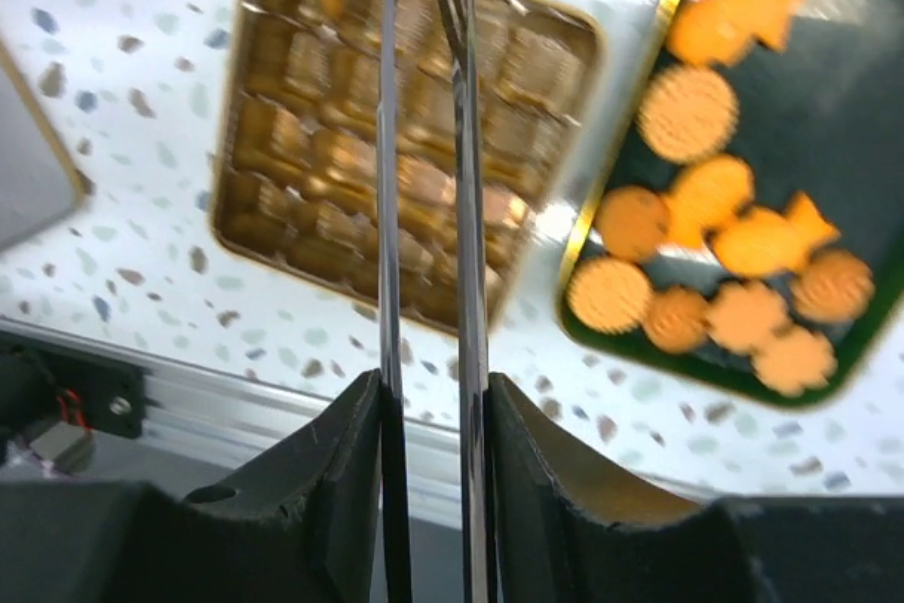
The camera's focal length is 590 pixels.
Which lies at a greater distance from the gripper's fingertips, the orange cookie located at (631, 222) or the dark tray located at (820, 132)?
the dark tray
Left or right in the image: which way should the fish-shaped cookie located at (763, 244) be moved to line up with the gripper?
left
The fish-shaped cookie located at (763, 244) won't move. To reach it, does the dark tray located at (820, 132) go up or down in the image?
down
